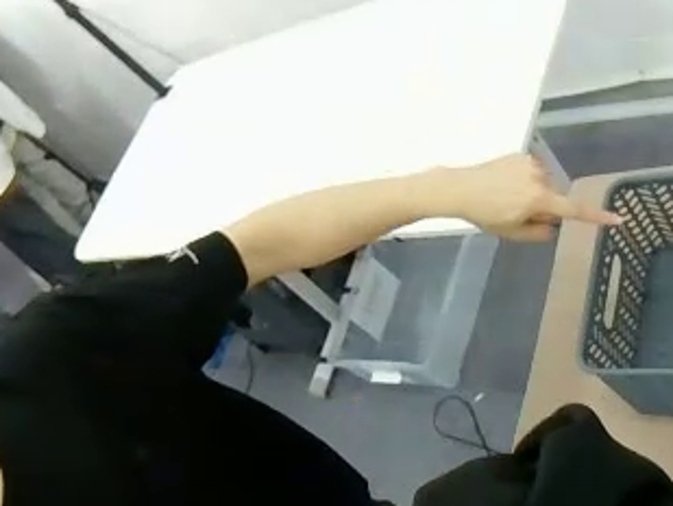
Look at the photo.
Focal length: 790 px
Estimate the distance between the camera and the point at x=340, y=49.
1.56 m
Estimate the distance between the camera and the point at x=408, y=323.
2.27 m
Estimate the distance between the camera and the point at x=430, y=378.
2.04 m
Estimate the distance between the camera and the point at x=3, y=25.
2.94 m
Estimate the distance between the camera and the point at x=149, y=7.
2.61 m
Estimate the distance between the camera and the point at x=194, y=260.
0.73 m
Along the viewing direction, how far away is the point at x=177, y=203?
1.64 m
